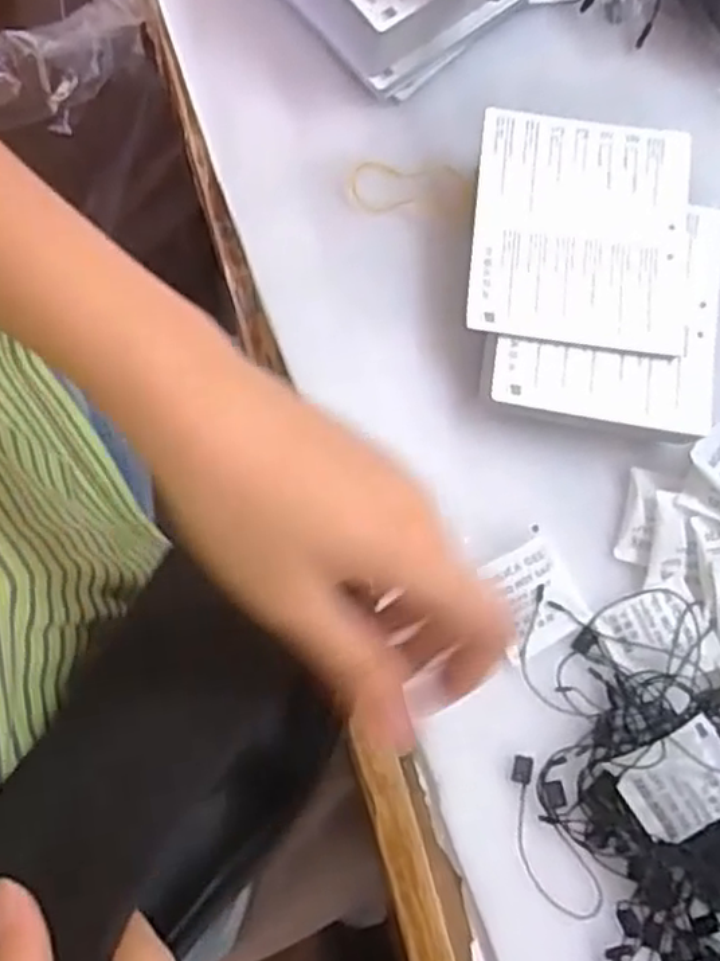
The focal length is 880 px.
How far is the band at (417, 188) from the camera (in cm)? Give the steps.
Edges: (344, 187), (474, 189)
True span ≈ 5.8 cm
Apparent span = √((474 − 344)² + (189 − 187)²) = 130 px
Depth = focal length × true span / apparent span = 880 × 5.8 / 130 = 39.3 cm
